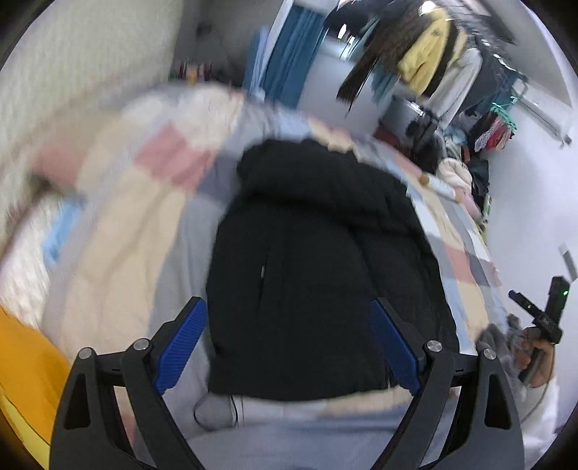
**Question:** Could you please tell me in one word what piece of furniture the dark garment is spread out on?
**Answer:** Bed

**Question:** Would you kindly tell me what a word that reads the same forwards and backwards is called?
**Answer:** A word that reads the same in both directions is called a palindrome.

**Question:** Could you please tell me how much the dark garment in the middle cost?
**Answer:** The photo doesn't show what the garment cost, so I can't tell.

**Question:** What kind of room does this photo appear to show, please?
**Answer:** A bedroom

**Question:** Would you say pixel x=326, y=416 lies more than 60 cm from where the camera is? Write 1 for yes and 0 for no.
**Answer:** 0

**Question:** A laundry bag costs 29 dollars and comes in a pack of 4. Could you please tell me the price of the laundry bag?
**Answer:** The laundry bag costs 29 dollars.

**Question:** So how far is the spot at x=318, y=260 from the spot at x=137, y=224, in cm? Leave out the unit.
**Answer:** 33.1

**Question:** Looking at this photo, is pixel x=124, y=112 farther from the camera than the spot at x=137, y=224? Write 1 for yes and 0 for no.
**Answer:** 1

